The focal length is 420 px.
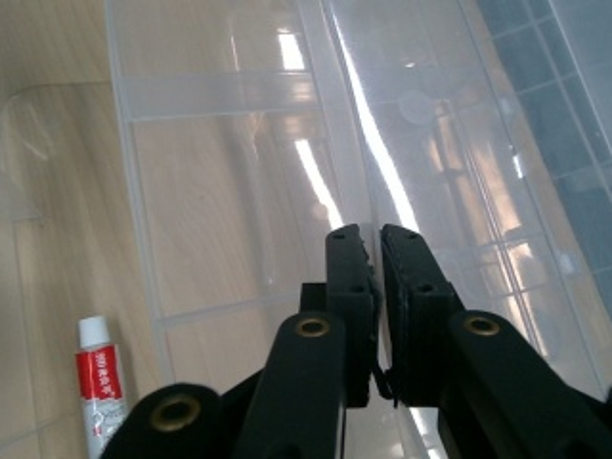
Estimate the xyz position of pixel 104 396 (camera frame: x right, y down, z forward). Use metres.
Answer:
(-0.109, 0.091, 0.231)

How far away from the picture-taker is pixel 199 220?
0.29 m

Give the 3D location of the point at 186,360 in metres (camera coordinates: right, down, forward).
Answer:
(-0.074, 0.082, 0.264)

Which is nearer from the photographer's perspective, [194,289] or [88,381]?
[88,381]

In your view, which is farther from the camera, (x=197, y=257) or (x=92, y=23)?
(x=92, y=23)

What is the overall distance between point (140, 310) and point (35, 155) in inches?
4.76

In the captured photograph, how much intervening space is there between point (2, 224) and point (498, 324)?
0.29 meters

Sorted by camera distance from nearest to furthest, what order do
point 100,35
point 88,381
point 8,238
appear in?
point 88,381 → point 8,238 → point 100,35

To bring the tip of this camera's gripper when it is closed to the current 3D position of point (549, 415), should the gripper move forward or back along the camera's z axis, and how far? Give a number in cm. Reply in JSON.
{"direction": "back", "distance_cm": 6.1}

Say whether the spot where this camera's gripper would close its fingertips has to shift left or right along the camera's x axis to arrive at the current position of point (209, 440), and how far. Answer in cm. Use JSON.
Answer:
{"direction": "left", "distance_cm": 2.9}

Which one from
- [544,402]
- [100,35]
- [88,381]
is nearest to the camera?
[544,402]

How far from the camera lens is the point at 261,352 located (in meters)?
0.27

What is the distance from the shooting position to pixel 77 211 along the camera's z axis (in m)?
0.28

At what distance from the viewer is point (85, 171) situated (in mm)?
283

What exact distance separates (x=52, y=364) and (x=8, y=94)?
17.5 centimetres

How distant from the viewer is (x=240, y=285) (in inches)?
11.07

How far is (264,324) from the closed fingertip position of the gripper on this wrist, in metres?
0.18

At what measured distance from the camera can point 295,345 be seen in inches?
2.66

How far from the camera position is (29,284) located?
258 millimetres

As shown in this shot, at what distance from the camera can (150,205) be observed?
285mm

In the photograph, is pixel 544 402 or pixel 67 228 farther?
pixel 67 228

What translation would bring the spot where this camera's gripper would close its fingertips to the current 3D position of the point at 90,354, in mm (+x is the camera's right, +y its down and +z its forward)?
(-134, 60, 123)

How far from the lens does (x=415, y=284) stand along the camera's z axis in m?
0.08

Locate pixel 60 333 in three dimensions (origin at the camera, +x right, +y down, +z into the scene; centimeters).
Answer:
(-14.5, 6.2, 25.5)

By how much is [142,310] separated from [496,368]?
248 millimetres

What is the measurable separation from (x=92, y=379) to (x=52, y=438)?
4.4 cm
